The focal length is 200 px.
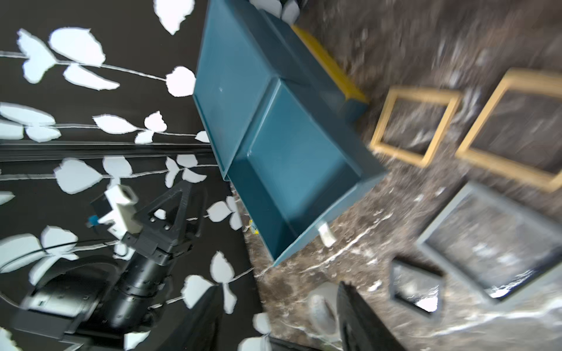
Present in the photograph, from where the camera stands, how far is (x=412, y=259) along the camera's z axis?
0.323 metres

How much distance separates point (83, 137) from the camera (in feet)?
1.900

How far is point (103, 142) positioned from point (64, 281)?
0.557 m

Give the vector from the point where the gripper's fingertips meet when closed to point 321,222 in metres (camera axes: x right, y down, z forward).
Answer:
(0.046, -0.008, 0.119)

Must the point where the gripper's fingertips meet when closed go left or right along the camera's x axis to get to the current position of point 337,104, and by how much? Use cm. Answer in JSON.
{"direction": "right", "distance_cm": 8.9}

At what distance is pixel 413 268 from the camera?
0.318 m

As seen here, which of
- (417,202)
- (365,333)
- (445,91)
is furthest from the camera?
(417,202)

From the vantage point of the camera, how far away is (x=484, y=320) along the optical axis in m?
0.262

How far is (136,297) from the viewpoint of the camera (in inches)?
9.44

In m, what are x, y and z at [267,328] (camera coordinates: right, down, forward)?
(-0.037, 0.488, 0.697)

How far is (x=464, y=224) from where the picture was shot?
270 mm

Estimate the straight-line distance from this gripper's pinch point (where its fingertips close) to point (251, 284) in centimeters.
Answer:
71.5

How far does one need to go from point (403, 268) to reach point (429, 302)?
54 millimetres

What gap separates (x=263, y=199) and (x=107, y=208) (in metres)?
0.215

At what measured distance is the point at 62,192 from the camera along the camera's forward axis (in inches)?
22.03

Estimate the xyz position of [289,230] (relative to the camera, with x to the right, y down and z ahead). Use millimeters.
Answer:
(18, 75, 312)

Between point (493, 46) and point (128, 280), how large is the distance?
51.9 cm

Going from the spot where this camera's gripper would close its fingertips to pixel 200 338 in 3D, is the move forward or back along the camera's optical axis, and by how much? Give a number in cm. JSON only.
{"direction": "back", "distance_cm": 2.6}

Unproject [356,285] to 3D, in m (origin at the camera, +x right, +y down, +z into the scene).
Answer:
(0.162, 0.202, 0.407)

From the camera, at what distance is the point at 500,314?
0.822 feet

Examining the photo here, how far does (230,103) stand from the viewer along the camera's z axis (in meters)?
0.288

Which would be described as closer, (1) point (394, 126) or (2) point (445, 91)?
(2) point (445, 91)

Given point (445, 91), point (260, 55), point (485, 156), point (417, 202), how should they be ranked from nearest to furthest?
point (260, 55)
point (485, 156)
point (445, 91)
point (417, 202)

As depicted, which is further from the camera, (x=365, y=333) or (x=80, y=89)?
(x=80, y=89)

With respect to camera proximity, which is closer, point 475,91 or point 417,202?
point 475,91

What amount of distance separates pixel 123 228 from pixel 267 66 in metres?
0.266

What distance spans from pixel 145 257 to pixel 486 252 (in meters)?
0.437
